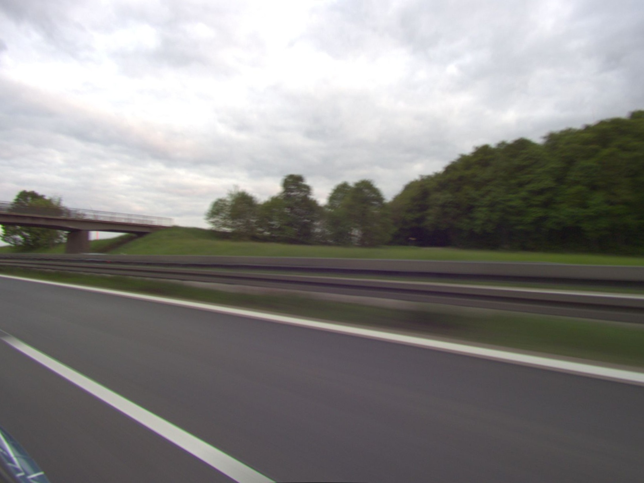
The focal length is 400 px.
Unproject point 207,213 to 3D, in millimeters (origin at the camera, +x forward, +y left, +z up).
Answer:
(66371, 18926, 4477)

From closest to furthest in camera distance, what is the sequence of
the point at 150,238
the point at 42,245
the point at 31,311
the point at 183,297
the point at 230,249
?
the point at 31,311 < the point at 183,297 < the point at 230,249 < the point at 150,238 < the point at 42,245

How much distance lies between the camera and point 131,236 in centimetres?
6483

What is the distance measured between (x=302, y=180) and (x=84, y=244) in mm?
37537

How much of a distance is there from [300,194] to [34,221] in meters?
41.2

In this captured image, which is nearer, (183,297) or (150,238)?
(183,297)

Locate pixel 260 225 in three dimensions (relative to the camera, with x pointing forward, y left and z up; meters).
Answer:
(67.92, 10.44, 2.66)

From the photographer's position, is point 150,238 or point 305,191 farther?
point 305,191

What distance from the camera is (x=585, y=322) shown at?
6536 mm

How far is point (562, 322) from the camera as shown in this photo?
670cm

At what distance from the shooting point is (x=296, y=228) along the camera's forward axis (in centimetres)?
7944

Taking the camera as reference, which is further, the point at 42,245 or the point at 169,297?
the point at 42,245

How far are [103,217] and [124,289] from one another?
47.2 m

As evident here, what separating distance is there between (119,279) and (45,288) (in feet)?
8.23

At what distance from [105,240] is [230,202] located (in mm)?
21092

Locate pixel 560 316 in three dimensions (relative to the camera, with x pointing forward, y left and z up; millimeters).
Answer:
(5656, -3353, -1016)

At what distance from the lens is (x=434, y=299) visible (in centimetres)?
679

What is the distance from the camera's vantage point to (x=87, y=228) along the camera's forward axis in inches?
2128

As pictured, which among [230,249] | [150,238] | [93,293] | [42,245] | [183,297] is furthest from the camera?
[42,245]

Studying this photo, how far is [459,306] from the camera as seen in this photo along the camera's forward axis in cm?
651

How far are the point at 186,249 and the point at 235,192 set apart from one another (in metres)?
23.1

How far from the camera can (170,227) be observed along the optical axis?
62.5 metres

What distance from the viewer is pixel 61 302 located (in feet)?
36.6
